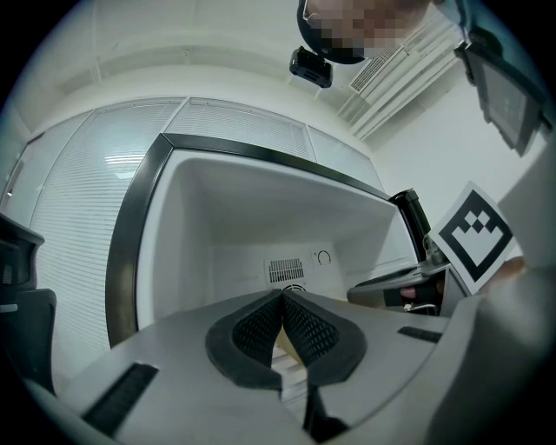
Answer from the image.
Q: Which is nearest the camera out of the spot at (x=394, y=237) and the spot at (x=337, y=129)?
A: spot at (x=394, y=237)
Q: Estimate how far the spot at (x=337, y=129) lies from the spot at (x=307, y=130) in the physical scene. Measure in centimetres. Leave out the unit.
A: 61.3
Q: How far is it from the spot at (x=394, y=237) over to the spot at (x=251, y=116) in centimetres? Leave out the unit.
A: 118.5
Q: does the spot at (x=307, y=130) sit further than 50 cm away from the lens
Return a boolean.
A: true
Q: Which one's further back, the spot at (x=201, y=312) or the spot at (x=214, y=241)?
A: spot at (x=214, y=241)
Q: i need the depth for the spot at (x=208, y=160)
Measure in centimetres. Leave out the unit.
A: 8.6
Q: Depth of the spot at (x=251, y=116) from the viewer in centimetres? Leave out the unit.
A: 86.1
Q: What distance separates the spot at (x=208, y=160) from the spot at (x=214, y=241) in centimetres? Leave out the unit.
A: 18.2
